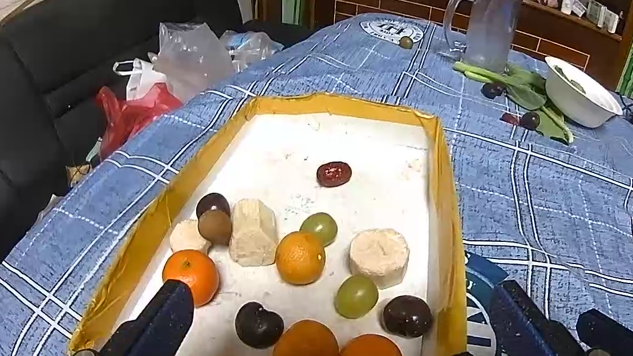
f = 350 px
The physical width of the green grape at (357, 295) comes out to 0.9 in.
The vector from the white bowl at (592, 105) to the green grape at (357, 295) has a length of 16.7 in.
